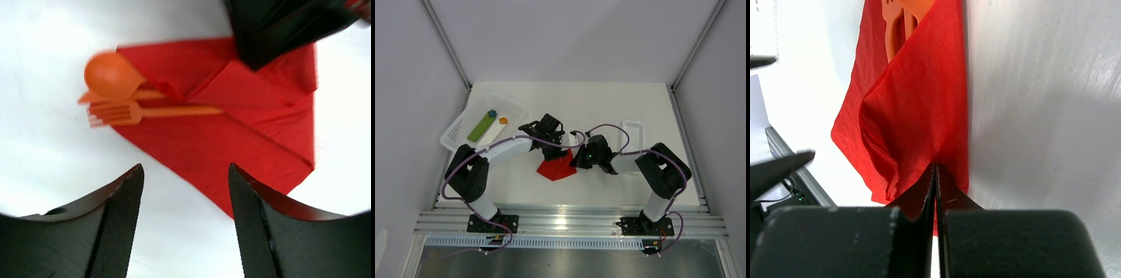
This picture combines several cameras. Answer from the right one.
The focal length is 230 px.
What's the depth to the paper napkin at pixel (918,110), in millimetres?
It's about 145 mm away.
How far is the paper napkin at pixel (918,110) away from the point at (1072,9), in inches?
Approximately 3.6 in.
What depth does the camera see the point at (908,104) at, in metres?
Around 0.147 m.
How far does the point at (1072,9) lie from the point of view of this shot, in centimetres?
Somewhere near 8.3 cm.
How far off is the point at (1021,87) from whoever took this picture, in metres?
0.104 m, roughly.
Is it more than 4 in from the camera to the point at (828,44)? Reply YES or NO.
YES
